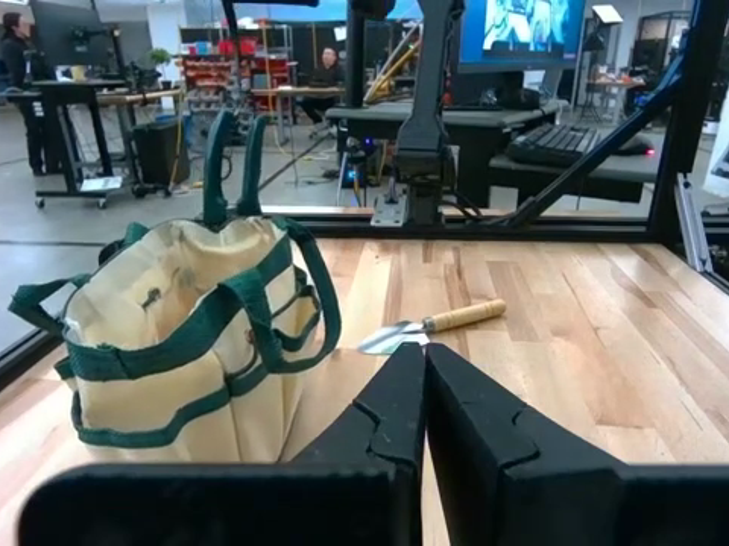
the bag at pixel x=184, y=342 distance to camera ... 23.4 centimeters
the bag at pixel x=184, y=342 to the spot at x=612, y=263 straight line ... 60.6 centimeters
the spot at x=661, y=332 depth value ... 50.0 centimeters
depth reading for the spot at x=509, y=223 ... 76.5 centimeters
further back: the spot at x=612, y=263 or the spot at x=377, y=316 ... The spot at x=612, y=263
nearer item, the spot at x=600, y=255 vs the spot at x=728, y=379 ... The spot at x=728, y=379
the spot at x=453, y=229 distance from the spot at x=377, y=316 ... 27.7 centimeters
